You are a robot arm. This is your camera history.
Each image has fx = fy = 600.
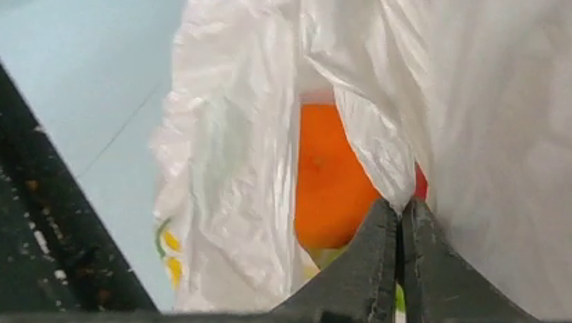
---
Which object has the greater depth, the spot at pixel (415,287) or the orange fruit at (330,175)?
orange fruit at (330,175)
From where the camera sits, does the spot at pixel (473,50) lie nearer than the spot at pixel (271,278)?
Yep.
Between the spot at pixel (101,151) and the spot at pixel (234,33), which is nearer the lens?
spot at pixel (234,33)
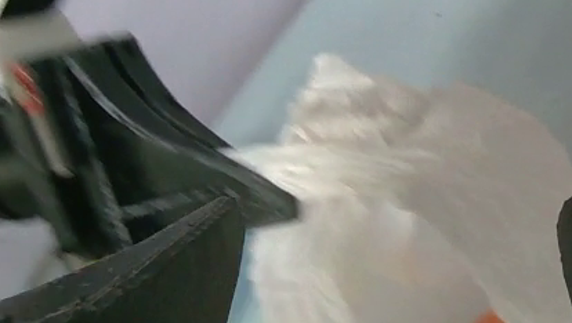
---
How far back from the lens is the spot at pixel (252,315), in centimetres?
62.7
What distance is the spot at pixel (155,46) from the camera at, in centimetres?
91.0
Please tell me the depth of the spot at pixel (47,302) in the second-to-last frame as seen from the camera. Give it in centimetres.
36.7
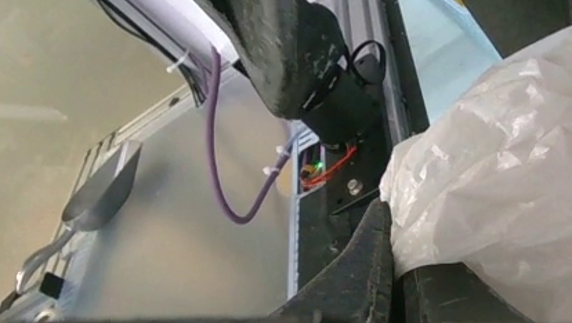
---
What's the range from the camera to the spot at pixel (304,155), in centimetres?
62.6
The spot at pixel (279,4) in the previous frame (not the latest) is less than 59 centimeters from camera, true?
Nope.
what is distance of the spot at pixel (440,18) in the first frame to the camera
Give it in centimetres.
13.6
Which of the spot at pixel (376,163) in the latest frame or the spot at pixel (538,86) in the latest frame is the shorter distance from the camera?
spot at pixel (538,86) in the latest frame
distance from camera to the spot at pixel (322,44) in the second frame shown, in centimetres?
88.2
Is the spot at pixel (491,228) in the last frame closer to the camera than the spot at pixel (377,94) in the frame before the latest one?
Yep.
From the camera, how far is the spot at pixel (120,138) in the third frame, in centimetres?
102.4
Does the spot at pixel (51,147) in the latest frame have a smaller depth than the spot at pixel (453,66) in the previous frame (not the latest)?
Nope.
